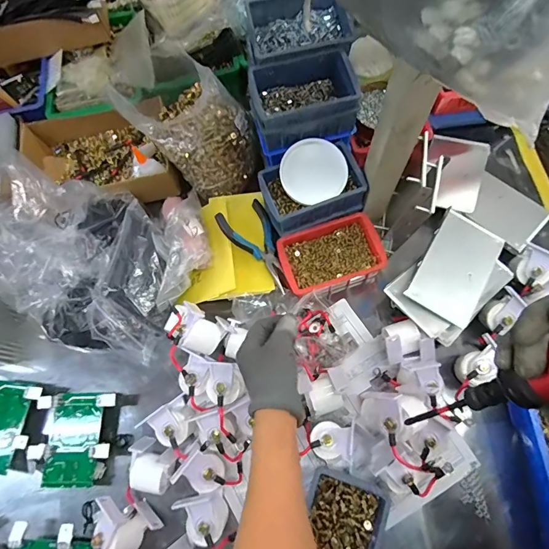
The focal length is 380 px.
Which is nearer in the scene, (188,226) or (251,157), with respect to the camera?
(188,226)

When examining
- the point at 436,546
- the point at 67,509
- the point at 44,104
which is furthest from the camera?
the point at 44,104

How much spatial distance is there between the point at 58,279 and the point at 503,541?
2.305 feet

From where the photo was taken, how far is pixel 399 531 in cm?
48.6

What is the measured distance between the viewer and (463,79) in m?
0.22

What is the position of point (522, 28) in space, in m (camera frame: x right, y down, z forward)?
(0.118, -0.117, 0.182)

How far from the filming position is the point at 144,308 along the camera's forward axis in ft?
1.82

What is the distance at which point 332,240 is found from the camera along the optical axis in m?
0.61

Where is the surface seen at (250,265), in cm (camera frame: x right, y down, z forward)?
(-3.7, -1.4, 60.0)

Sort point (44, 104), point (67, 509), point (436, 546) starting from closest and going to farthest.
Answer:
point (436, 546)
point (67, 509)
point (44, 104)

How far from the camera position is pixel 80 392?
593mm

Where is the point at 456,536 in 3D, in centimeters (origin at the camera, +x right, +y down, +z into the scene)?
(22.9, 33.0, 48.0)

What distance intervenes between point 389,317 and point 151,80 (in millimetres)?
567

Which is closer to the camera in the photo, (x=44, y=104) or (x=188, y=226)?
(x=188, y=226)

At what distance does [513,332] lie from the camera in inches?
10.19

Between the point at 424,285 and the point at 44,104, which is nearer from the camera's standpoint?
the point at 424,285

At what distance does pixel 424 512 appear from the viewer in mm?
492

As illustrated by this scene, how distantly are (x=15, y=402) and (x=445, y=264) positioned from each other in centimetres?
65.4

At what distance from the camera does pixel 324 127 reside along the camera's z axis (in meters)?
0.56

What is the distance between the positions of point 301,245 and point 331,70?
272 millimetres

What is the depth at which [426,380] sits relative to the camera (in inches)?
19.36

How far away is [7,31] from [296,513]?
89.7 centimetres

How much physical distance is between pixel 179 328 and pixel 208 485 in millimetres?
201
